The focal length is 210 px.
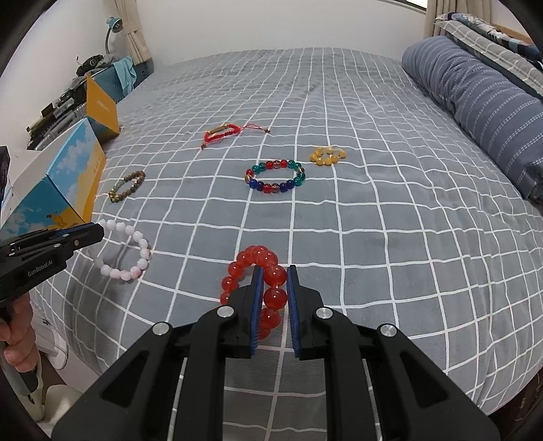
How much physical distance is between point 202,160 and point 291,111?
230mm

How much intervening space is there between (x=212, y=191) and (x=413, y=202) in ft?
0.80

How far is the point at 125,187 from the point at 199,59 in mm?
1072

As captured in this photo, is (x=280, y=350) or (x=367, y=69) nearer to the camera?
(x=280, y=350)

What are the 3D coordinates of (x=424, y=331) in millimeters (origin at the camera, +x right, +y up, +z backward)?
(124, -94, -125)

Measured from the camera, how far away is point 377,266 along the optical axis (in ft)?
0.58

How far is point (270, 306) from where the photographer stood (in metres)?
0.12

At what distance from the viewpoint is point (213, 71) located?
74.8cm

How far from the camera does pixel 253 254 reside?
0.469ft

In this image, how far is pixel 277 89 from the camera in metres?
0.52

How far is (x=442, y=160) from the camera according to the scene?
10.19 inches

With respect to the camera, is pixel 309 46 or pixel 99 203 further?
pixel 309 46

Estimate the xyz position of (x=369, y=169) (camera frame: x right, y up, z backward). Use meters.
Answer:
(0.124, 0.068, -0.254)

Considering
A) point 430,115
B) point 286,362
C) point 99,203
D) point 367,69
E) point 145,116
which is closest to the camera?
point 286,362

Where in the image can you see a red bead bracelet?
[249, 261]

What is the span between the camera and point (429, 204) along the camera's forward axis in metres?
0.21

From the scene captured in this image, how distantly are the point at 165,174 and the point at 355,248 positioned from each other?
0.27 m

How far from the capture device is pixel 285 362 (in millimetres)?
128
